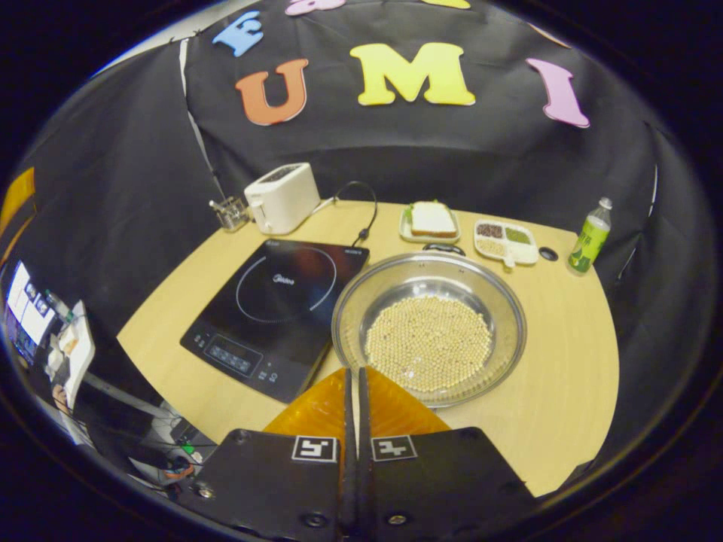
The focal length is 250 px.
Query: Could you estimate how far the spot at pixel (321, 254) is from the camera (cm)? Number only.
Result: 47.6
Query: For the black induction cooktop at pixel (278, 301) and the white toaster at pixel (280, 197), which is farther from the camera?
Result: white toaster
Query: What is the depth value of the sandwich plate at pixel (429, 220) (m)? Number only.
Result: 0.565
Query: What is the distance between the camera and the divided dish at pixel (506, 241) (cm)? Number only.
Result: 51.0
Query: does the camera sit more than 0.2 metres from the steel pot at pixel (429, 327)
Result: Yes
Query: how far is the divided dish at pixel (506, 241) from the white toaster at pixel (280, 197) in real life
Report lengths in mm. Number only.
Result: 570
